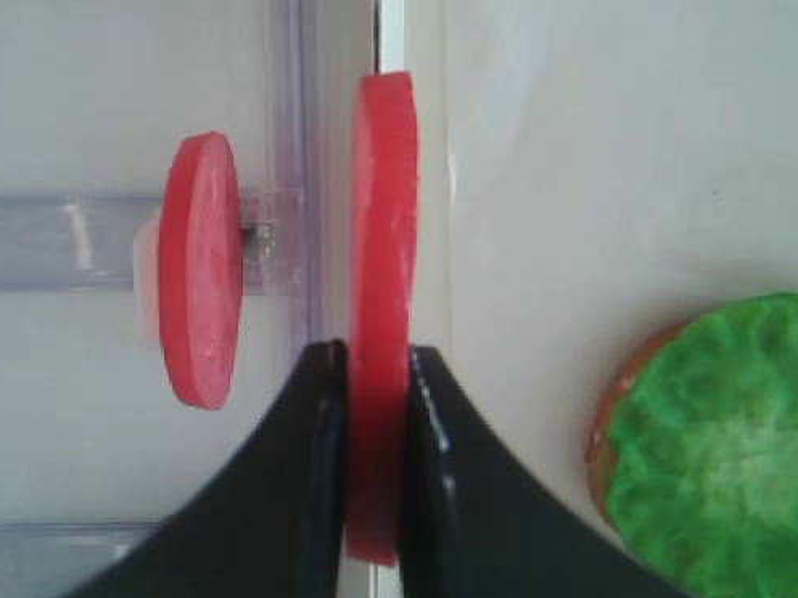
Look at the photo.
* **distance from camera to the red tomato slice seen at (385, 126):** 3.9 in
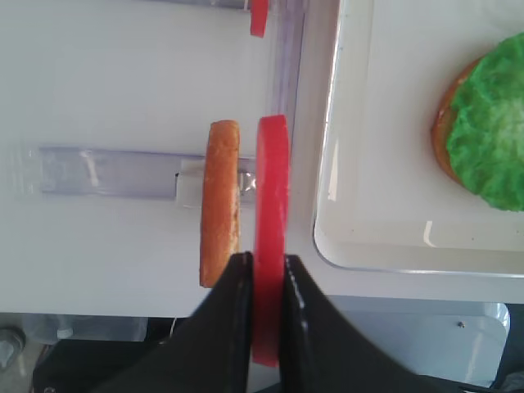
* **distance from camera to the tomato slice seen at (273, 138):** 4.0 in
